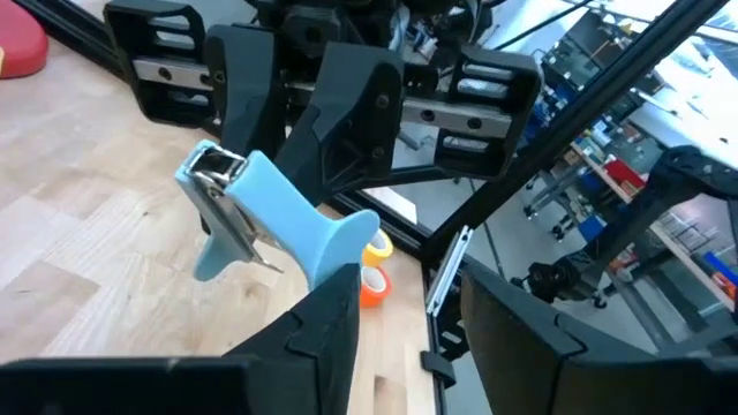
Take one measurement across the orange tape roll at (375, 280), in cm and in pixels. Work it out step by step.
Physical span ≈ 5.2 cm
Opposite edges: (375, 268), (375, 306)
Span in the image = 306 − 268 = 38 px
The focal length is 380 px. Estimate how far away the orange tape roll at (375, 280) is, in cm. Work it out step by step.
Distance from the camera = focal length × physical span ÷ span in the image = 380 × 5.2 ÷ 38 = 52.0 cm
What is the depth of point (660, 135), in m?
4.06
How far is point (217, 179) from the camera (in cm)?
8.5
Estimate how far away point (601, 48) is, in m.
3.84
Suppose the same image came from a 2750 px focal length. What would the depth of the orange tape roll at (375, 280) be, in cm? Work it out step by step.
Distance from the camera = focal length × physical span ÷ span in the image = 2750 × 5.2 ÷ 38 = 376.3 cm
